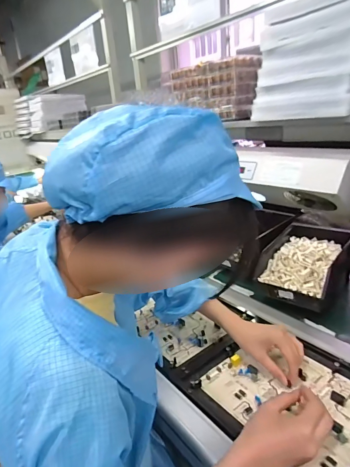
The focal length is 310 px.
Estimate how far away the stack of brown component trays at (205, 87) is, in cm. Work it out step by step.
Edges: (162, 85), (257, 85)
True span ≈ 25.8 cm
Apparent span = 257 - 162 = 95 px
Depth = focal length * true span / apparent span = 310 * 25.8 / 95 = 84.2 cm
